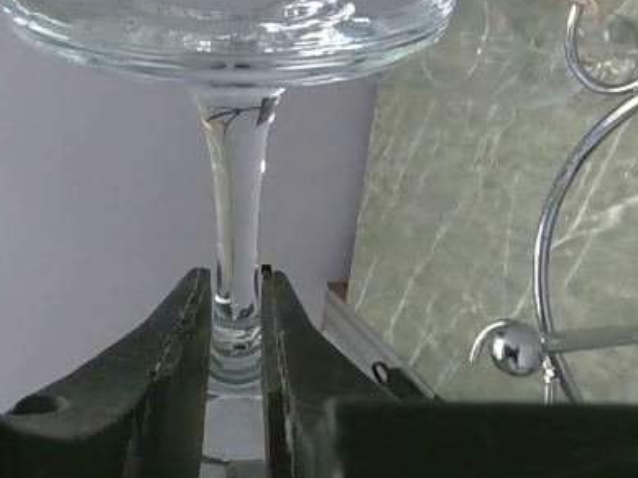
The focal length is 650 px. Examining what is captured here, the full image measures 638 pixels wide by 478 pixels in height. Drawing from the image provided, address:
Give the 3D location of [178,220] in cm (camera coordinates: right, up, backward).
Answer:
(-18.3, 2.4, -83.0)

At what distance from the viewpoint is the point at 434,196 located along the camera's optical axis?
728 mm

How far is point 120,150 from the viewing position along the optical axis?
2.521 ft

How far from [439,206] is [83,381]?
0.662m

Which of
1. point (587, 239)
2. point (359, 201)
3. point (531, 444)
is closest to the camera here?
point (531, 444)

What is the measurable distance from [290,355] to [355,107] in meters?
0.810

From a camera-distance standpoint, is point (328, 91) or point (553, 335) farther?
point (328, 91)

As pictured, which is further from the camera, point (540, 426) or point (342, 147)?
point (342, 147)

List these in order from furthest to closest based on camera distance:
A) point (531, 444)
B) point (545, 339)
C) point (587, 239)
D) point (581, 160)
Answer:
point (587, 239) > point (581, 160) > point (545, 339) > point (531, 444)

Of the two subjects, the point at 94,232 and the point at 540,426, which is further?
the point at 94,232

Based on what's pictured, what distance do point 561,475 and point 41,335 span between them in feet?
2.848

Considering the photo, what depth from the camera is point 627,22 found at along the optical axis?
1.623 feet

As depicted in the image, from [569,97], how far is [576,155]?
0.336m

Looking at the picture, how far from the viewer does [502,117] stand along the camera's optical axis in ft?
2.049

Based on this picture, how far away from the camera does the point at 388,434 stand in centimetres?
3.3

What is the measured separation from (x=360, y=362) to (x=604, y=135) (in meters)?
0.688

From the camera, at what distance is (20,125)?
71.2 cm

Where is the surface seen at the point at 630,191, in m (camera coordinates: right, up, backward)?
(0.232, 0.036, -0.501)

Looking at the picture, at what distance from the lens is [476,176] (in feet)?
2.168

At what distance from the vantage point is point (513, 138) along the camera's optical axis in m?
0.611

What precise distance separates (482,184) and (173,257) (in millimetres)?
408

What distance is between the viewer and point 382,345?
83.8 centimetres

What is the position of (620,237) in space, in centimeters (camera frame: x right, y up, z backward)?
(22.8, 0.2, -51.1)
